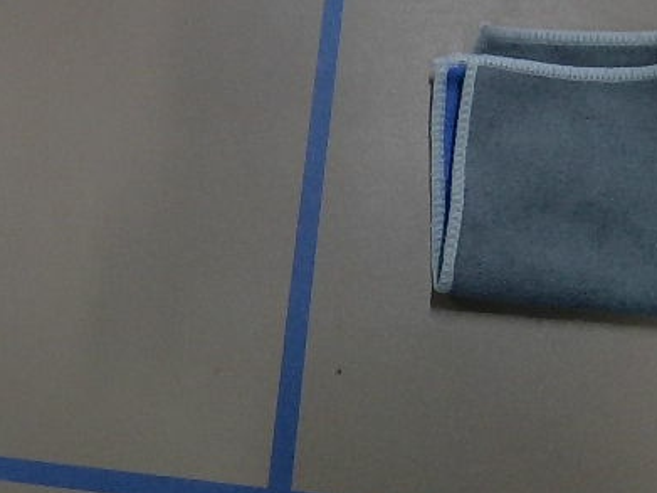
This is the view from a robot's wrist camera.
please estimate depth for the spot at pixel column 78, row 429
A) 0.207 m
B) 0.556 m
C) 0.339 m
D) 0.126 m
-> C
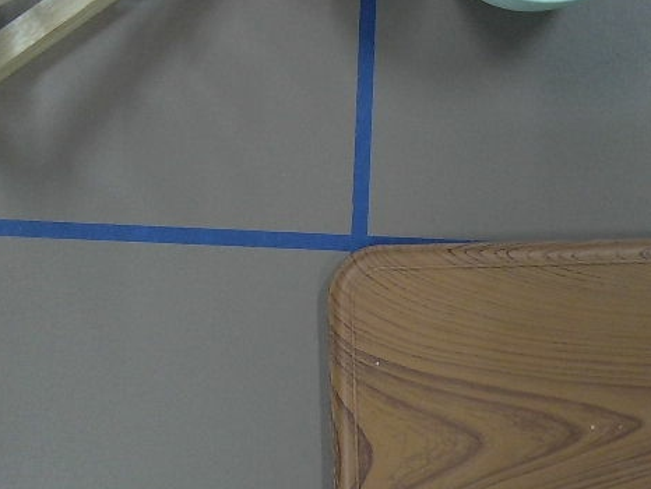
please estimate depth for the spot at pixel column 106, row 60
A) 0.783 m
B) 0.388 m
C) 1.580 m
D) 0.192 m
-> B
